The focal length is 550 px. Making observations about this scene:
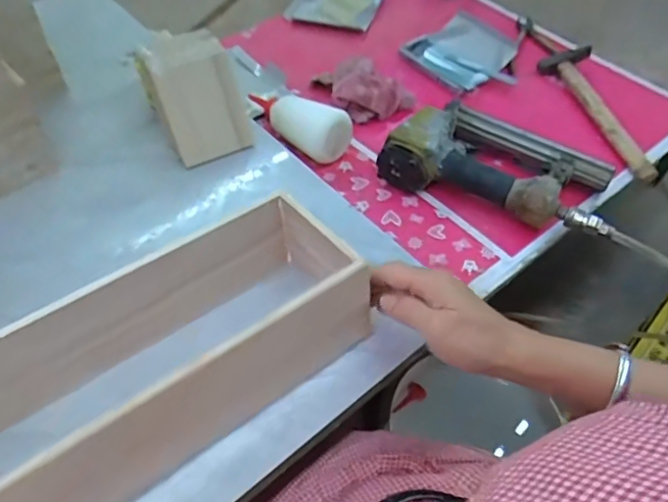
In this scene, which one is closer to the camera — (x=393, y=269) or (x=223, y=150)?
(x=393, y=269)

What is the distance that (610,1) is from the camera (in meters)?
0.884

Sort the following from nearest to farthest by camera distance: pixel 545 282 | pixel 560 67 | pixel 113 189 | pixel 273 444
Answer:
pixel 273 444, pixel 113 189, pixel 560 67, pixel 545 282

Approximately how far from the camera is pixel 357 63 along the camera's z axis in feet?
2.343

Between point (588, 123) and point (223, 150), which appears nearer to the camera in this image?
point (223, 150)

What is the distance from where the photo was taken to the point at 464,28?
2.673ft

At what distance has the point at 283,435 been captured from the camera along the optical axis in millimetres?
442

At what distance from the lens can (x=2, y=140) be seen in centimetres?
55.9

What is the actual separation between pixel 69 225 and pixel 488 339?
17.25 inches

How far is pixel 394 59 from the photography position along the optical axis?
2.638 feet

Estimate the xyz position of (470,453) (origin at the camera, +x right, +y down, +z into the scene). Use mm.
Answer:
(129, 190, 515)

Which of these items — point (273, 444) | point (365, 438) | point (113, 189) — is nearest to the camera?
point (273, 444)

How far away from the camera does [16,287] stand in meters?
0.529

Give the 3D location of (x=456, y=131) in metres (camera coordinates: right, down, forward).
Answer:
(0.151, -0.146, 0.671)

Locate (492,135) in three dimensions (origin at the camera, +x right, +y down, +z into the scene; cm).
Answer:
(19.4, -14.1, 66.9)

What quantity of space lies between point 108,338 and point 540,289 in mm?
1212

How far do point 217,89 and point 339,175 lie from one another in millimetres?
169

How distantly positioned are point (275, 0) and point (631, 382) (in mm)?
767

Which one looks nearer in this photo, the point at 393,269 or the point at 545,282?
the point at 393,269

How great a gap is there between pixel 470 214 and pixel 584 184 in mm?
146

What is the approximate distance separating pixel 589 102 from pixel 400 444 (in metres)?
0.513

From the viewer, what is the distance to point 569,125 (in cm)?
73.2

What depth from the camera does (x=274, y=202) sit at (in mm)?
497
